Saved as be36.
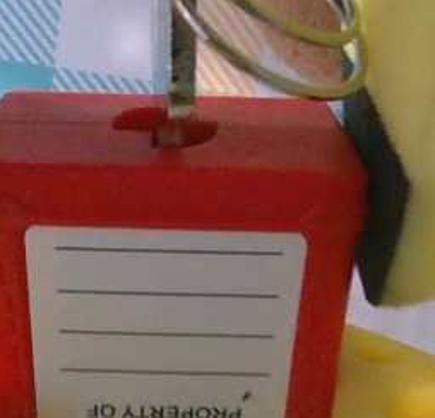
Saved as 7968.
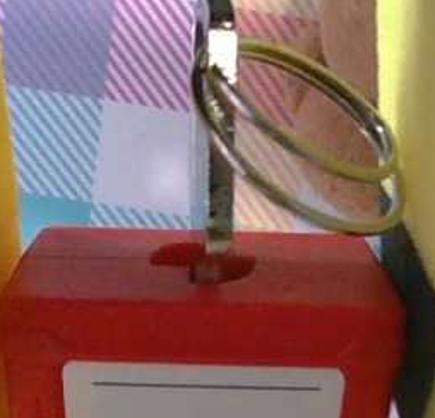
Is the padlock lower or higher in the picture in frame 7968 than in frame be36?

Lower.

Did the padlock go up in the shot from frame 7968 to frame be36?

Yes.

